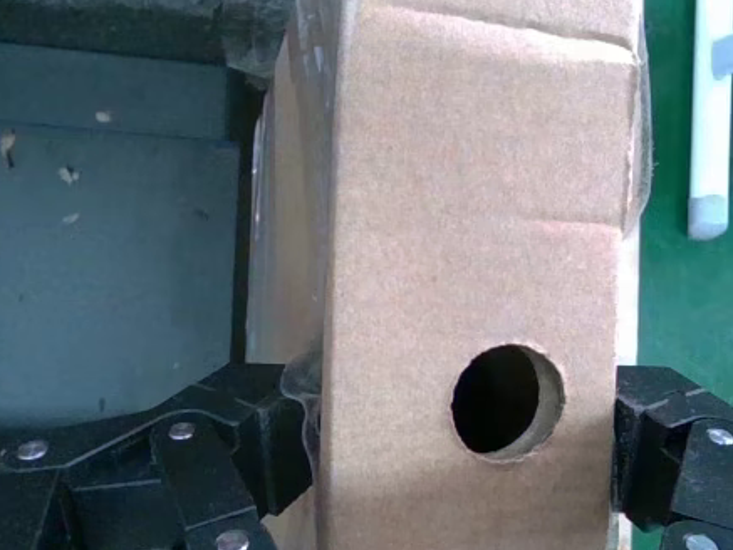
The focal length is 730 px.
- Give me the depth of the cardboard box at column 472, row 203. Give it in cm.
- 11.8 cm
- Which is the far one, the spot at column 428, row 461 or the spot at column 106, row 411?
- The spot at column 106, row 411
- Given the spot at column 545, row 349 and the spot at column 178, row 265, return the one farther from the camera.
- The spot at column 178, row 265
